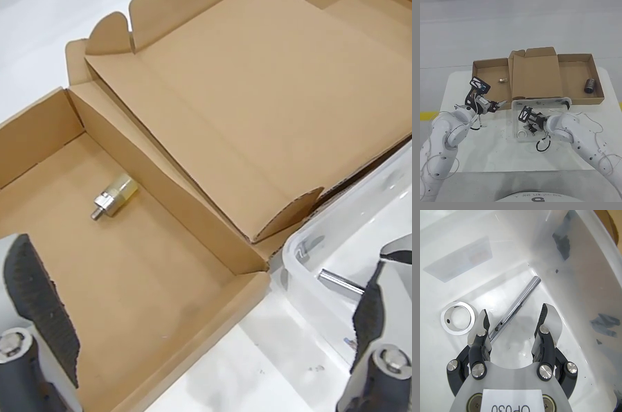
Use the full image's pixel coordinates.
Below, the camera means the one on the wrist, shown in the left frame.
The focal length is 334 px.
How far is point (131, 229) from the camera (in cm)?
35.9
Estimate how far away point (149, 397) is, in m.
0.243
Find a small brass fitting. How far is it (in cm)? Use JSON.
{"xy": [114, 196], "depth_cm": 35.2}
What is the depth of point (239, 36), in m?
0.395
